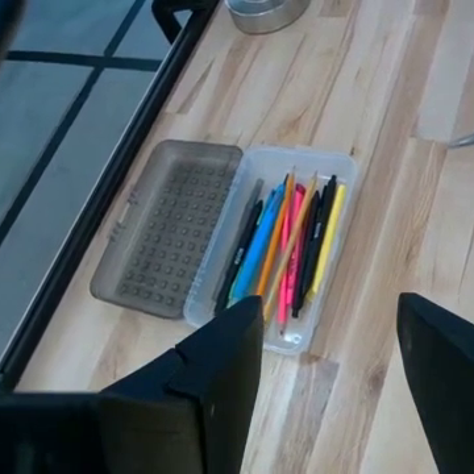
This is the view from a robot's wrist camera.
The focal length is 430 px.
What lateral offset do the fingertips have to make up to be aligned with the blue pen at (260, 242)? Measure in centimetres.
left 4.8 centimeters

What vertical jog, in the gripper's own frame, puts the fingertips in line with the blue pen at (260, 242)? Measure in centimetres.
down 10.3 centimeters

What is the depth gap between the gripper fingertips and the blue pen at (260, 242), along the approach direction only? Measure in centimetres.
approx. 33.5 centimeters

